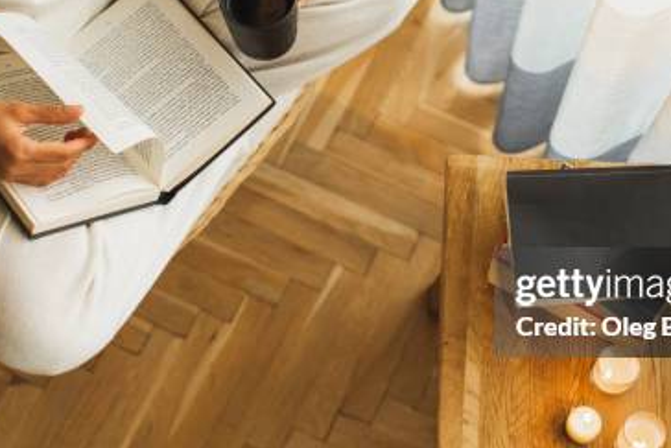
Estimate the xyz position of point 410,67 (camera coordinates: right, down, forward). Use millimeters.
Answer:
(113, -237, 1548)

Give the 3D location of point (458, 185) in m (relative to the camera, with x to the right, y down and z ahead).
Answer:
(0.13, -0.04, 1.06)

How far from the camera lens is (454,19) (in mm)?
1577

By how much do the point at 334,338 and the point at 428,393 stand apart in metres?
0.15

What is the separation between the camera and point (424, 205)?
1.47 m

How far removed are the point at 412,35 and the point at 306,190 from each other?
0.30 metres

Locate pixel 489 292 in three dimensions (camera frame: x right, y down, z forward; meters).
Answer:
(0.15, 0.07, 1.02)

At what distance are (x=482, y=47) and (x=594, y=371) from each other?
0.58 m

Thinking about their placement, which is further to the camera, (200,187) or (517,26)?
(517,26)

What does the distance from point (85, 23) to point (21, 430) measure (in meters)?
0.57

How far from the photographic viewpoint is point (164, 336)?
4.69 feet

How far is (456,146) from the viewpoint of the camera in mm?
1503

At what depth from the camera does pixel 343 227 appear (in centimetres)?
147

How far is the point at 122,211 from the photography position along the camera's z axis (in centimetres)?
107

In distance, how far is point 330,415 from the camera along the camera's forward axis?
4.54 feet

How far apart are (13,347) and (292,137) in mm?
581

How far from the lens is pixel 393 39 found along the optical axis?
1561 millimetres

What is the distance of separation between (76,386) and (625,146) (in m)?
0.79

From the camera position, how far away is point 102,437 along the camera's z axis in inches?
54.6

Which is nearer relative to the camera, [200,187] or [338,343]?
[200,187]

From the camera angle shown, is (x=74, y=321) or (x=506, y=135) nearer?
(x=74, y=321)
